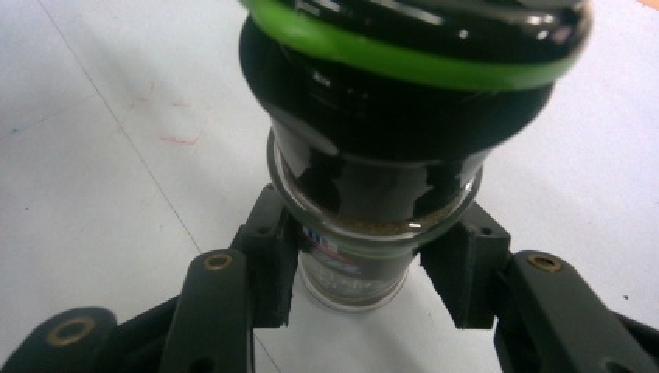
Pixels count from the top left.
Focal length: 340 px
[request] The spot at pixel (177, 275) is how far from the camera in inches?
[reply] 5.2 in or so.
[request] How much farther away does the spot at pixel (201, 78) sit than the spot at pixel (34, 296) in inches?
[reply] Depth difference is 2.2 in.
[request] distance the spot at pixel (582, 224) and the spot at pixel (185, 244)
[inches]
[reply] Looks like 6.5 in.
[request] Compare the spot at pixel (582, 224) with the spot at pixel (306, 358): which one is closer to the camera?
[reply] The spot at pixel (306, 358) is closest.
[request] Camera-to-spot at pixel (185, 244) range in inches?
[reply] Roughly 5.4 in from the viewpoint.
